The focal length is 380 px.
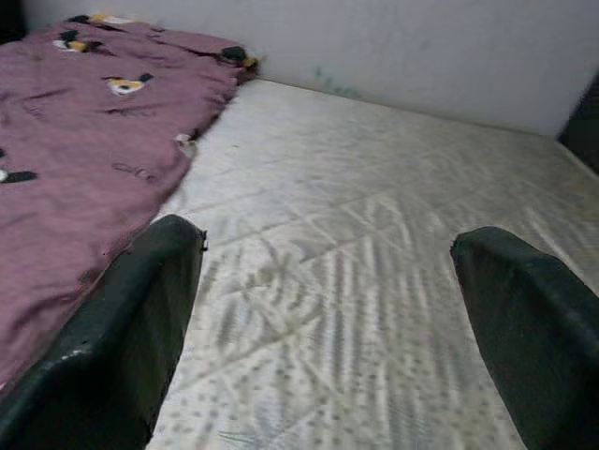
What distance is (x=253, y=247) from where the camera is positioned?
1.988ft

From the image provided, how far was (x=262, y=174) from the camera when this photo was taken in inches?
30.84

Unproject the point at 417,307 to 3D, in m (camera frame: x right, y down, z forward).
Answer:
(0.172, 0.125, 0.567)

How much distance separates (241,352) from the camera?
457mm

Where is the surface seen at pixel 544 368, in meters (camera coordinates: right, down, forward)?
(0.043, 0.026, 0.068)

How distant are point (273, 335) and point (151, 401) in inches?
16.82

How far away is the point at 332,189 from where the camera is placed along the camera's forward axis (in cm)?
78.5

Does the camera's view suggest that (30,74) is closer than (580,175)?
Yes

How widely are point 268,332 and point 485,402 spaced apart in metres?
0.28

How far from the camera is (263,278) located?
55.7cm

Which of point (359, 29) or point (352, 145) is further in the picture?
point (359, 29)

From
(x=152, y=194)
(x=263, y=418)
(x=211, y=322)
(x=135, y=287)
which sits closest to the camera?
(x=135, y=287)

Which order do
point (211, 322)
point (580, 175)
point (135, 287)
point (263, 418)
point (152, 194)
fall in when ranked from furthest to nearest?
1. point (580, 175)
2. point (152, 194)
3. point (211, 322)
4. point (263, 418)
5. point (135, 287)

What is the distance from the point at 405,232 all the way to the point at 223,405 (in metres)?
0.45

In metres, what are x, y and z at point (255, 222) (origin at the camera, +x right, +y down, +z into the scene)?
(-0.079, 0.001, 0.656)

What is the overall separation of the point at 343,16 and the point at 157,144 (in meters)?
0.73

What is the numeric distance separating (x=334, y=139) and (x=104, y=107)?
0.54 meters

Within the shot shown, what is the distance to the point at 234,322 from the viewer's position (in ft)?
1.60

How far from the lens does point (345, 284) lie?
57.8 centimetres

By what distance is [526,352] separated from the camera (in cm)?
7.3

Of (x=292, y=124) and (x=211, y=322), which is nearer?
(x=211, y=322)

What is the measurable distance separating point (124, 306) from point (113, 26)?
134.3 cm

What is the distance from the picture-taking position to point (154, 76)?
996 millimetres
